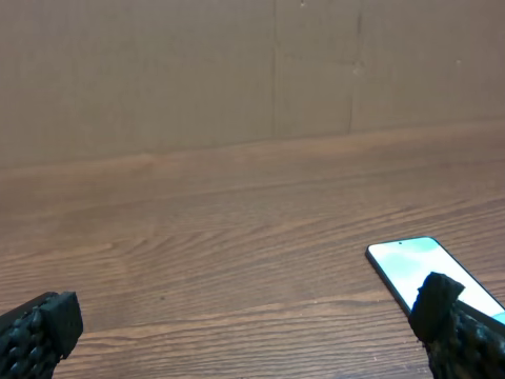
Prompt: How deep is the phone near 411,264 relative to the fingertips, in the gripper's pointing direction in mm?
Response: 193 mm.

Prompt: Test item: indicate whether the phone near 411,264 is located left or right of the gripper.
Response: Right.

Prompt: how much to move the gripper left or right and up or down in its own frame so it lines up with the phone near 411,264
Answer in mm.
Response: Right 170 mm, down 137 mm.

